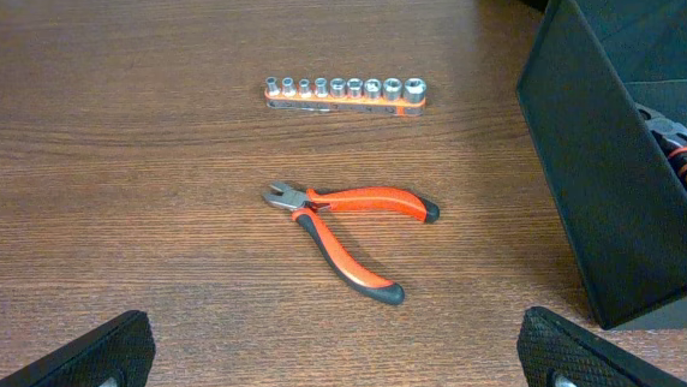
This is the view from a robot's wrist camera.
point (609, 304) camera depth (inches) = 7.9
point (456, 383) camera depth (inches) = 7.7
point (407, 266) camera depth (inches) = 9.1
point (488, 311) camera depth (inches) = 8.4
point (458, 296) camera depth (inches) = 8.6
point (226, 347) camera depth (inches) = 8.3
